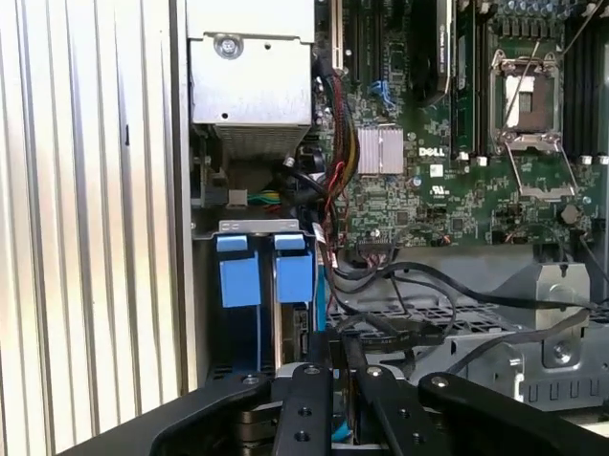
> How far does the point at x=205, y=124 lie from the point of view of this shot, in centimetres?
19.8 centimetres
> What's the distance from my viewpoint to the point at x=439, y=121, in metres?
0.364 metres
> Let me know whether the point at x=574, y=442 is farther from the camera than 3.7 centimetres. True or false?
true
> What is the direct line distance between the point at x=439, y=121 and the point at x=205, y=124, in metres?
0.251 metres
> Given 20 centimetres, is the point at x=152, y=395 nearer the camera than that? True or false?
false
